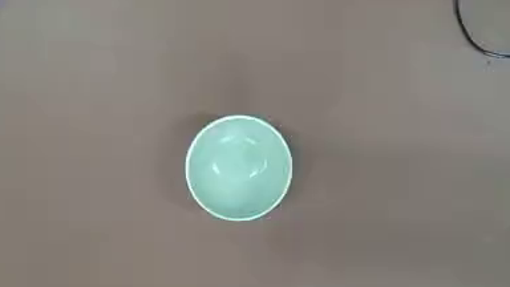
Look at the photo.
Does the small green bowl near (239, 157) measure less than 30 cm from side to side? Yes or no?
Yes
